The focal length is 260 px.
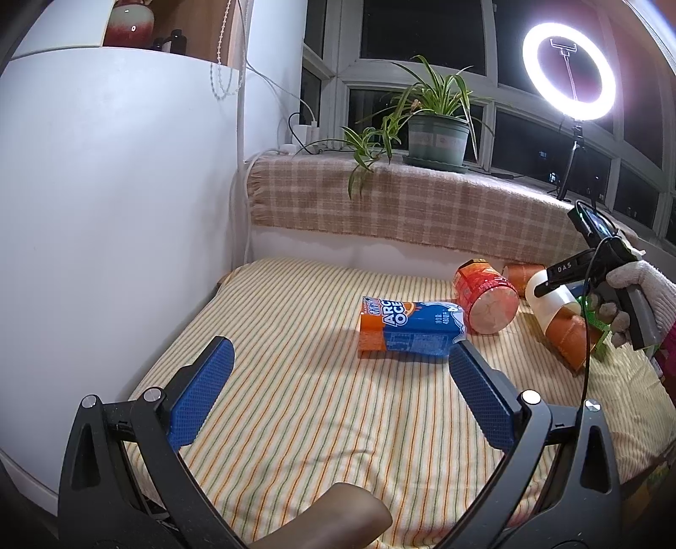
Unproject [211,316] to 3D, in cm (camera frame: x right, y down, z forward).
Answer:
(-18.5, 7.1, 34.4)

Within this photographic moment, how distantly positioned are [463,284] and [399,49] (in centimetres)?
113.3

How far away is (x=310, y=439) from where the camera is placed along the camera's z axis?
19.6 cm

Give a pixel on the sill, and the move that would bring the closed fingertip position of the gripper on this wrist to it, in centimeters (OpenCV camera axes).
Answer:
[405, 202], offset (11.7, -14.9, 30.3)

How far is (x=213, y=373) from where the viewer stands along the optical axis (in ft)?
0.282

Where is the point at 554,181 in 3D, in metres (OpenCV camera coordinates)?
(1.107, -0.446, 0.932)

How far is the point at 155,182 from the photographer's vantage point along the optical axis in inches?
10.86

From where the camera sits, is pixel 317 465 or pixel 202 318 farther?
pixel 202 318

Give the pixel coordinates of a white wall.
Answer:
(110, 219)

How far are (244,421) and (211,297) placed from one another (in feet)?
1.000

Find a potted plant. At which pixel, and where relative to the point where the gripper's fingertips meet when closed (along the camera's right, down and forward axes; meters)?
[437,137], offset (0.200, -0.300, 0.322)

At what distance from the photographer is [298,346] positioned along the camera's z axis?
30.8 centimetres

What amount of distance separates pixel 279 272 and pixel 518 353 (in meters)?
0.425

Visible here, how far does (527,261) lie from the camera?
0.415 metres

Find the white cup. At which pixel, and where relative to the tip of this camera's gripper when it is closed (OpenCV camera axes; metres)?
[549,297], offset (0.318, 0.010, 0.165)

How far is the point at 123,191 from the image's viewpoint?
22.5 centimetres

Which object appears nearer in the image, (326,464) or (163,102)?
(326,464)

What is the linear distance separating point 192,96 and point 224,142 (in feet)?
0.397

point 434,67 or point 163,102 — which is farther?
point 434,67

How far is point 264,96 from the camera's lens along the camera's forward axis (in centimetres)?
47.3

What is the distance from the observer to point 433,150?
0.468 m
